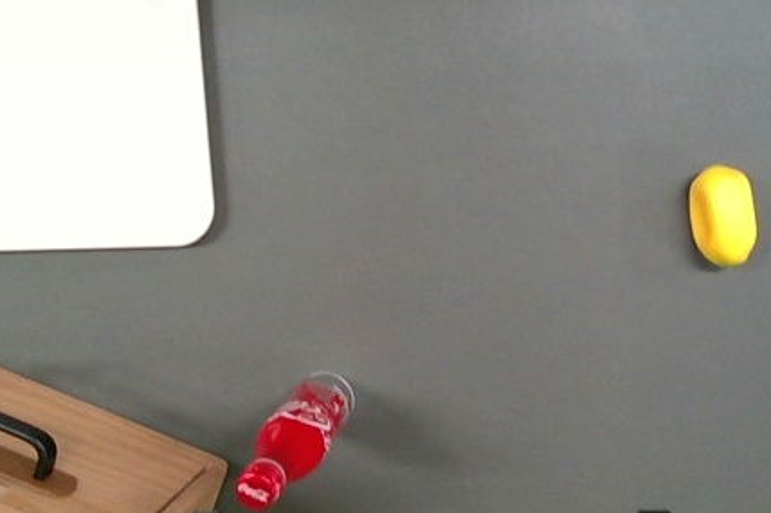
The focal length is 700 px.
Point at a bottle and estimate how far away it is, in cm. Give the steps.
Position in the image: (292, 443)
Endpoints: (269, 419), (318, 464)
Apparent size = √((318 - 269)² + (464 - 419)²) = 67 px
Actual size ≈ 5.0 cm
Depth = focal length · actual size / apparent size = 700 · 5.0 / 67 = 52.2 cm
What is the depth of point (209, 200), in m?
0.601
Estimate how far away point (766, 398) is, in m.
0.625
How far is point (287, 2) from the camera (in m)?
0.575
